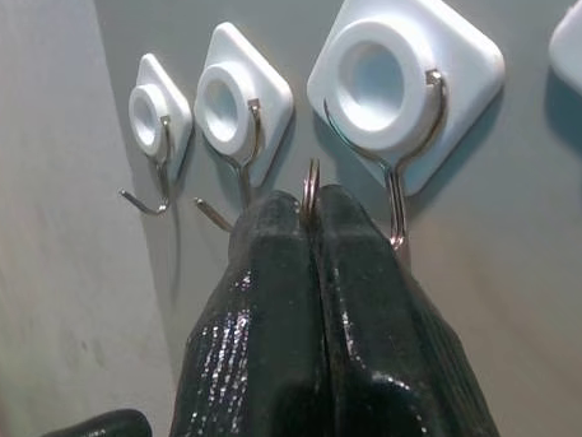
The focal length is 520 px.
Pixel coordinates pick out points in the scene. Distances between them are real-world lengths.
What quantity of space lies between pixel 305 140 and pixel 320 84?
0.068ft

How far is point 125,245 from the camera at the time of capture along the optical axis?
27.9 cm

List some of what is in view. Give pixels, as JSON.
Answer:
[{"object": "key ring", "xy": [310, 185]}]

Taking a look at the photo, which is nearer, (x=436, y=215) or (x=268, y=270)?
(x=268, y=270)

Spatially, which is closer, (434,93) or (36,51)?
(434,93)

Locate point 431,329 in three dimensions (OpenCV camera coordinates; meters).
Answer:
(0.017, 0.013, 0.064)

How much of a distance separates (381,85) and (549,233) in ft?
0.15

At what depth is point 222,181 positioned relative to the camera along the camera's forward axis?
0.18m

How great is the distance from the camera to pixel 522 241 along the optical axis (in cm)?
10.2

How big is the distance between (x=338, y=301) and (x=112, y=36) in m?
0.20

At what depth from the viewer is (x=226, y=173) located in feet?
0.58

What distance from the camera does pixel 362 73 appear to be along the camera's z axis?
114 mm

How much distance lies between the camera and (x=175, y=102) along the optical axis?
0.614 feet

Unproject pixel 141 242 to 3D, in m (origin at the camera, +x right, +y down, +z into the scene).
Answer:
(-0.074, 0.012, 0.256)

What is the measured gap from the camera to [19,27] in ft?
1.12

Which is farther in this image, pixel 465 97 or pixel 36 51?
pixel 36 51

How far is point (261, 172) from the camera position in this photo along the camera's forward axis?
15.9cm

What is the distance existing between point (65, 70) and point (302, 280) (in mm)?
270
